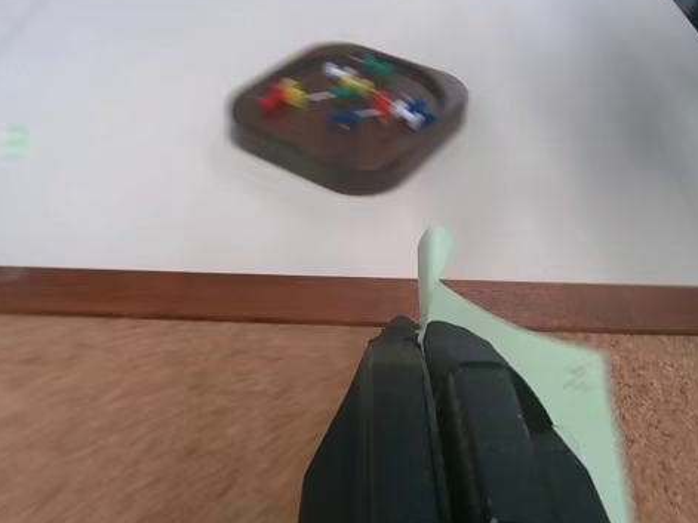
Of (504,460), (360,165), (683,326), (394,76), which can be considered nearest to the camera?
(504,460)

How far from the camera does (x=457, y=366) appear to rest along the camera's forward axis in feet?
0.241

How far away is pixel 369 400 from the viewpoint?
6.8 centimetres

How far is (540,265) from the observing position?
0.208 metres

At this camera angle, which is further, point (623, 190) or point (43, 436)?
point (623, 190)

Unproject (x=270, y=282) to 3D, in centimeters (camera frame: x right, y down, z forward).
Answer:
(-2.4, 0.7, 18.6)

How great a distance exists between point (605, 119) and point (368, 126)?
0.384 feet

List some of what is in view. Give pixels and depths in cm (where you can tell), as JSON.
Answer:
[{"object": "note", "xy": [560, 402]}, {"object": "tray", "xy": [344, 172], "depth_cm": 23.5}]

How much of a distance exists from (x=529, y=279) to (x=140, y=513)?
0.142m

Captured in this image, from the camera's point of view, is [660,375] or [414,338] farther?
[660,375]

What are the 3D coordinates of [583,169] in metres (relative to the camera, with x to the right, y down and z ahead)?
(0.101, -0.040, 0.250)

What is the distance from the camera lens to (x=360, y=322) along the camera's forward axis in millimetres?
174

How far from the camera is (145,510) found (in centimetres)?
13.7

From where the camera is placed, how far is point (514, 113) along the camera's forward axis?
28.1cm

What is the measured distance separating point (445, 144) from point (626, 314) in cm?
12.0

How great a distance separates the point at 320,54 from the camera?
29.1 centimetres

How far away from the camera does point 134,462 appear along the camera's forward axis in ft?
0.477

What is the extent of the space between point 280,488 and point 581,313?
0.101m
